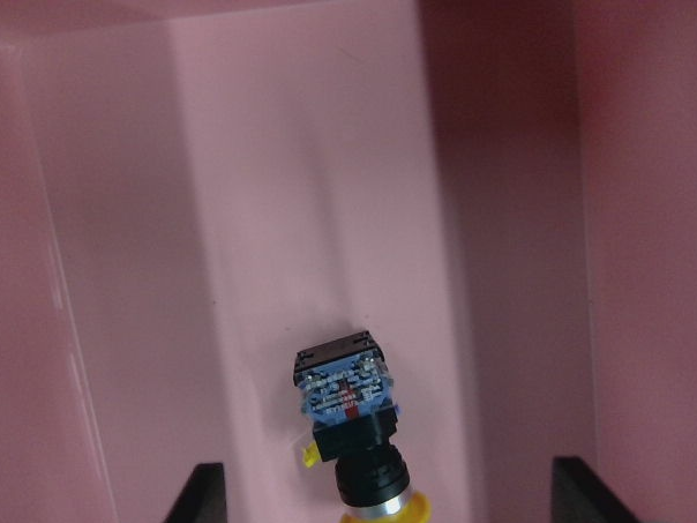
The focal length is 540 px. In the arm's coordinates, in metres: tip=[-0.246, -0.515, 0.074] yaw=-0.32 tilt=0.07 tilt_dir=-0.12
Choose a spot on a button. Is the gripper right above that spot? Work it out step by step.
Button: pixel (354, 445)
Spot straight below the gripper: (369, 420)
Offset right in the picture ≈ -0.006 m
Offset up in the picture ≈ -0.009 m
Picture right, in the arm's axes = (cos(yaw), sin(yaw)) = (cos(-0.32), sin(-0.32)) = (0.949, -0.315)
Picture up, in the arm's axes = (-sin(yaw), cos(yaw)) = (0.315, 0.949)
Move = offset right * picture right + offset up * picture up = -0.006 * (0.949, -0.315) + (-0.009) * (0.315, 0.949) = (-0.009, -0.007) m
Target = tip + move = (-0.246, -0.515) + (-0.009, -0.007) = (-0.255, -0.522) m
Distance to move = sqrt((-0.009)^2 + (-0.007)^2) = 0.011 m
Lined up (within 0.02 m)? 0.011 < 0.02, so yes
